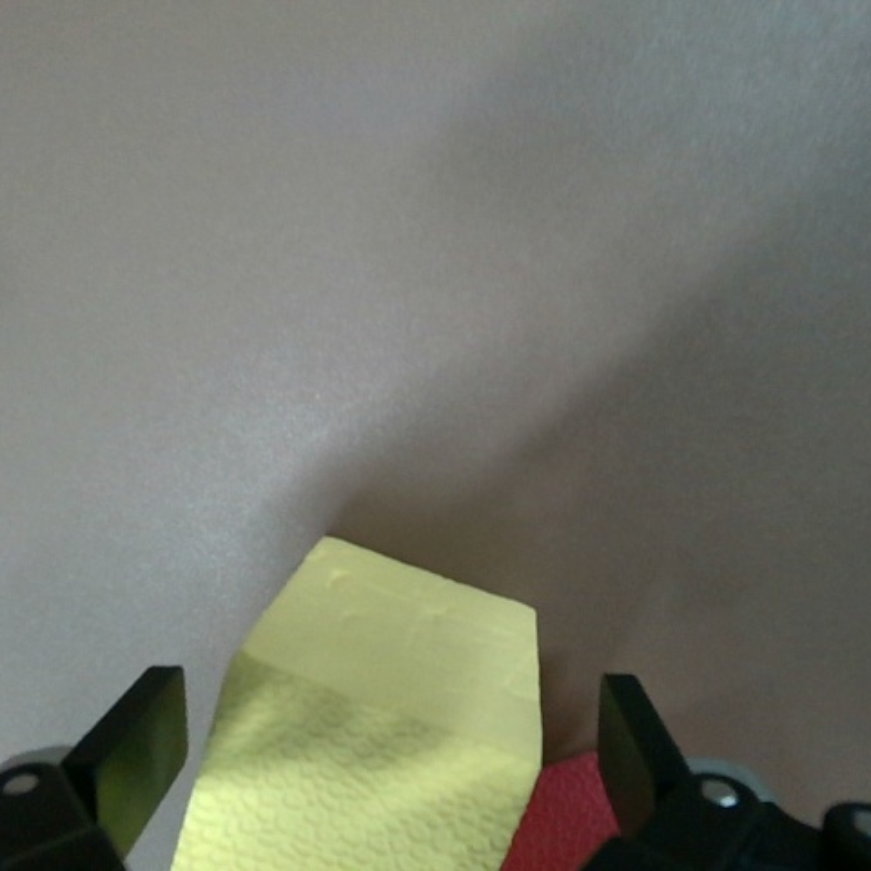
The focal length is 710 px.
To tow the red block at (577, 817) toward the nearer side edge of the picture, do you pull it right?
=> yes
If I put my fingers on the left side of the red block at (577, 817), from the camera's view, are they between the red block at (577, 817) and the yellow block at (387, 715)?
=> yes
